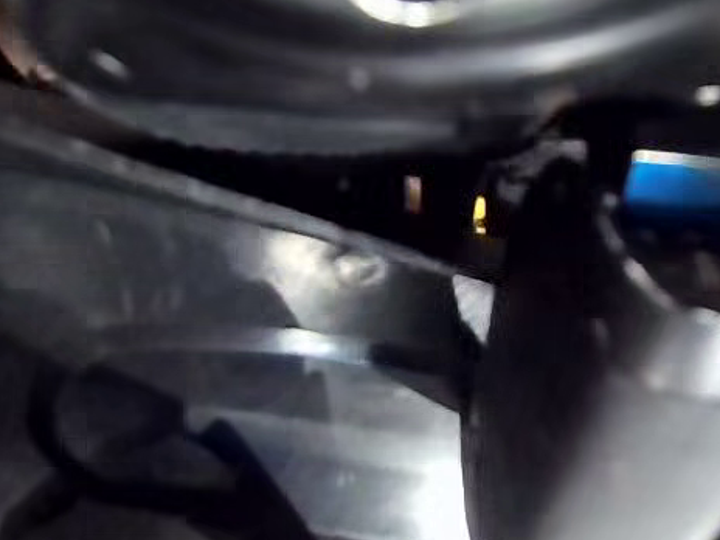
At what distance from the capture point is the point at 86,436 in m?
0.14

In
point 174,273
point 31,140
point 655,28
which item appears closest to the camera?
point 655,28

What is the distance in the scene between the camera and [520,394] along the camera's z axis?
5.9cm

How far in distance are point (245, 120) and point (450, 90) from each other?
0.02 meters

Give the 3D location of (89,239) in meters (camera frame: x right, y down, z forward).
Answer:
(-0.058, -0.007, 0.107)

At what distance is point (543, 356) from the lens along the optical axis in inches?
2.10

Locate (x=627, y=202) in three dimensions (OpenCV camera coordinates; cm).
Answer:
(2.7, -0.7, 4.4)

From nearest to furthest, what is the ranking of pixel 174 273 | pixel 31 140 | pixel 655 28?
pixel 655 28
pixel 31 140
pixel 174 273

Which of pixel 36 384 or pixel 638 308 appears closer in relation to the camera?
pixel 638 308

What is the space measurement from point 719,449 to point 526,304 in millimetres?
25

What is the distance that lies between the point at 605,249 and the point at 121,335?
0.12 meters

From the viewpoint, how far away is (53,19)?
0.145 feet

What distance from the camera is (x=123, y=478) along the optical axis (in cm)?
13.4

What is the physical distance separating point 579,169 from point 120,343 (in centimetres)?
12.4

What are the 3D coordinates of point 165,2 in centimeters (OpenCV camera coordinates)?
(-1.7, -2.4, 4.3)

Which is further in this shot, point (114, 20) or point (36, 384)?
point (36, 384)

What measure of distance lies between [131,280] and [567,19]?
108 millimetres

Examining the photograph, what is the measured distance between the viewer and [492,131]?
0.168ft

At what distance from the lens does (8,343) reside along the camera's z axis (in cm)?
12.6

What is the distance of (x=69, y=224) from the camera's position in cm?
10.3

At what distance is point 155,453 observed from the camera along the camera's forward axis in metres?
0.14

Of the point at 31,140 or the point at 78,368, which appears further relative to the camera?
the point at 78,368

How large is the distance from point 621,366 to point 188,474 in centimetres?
12.9
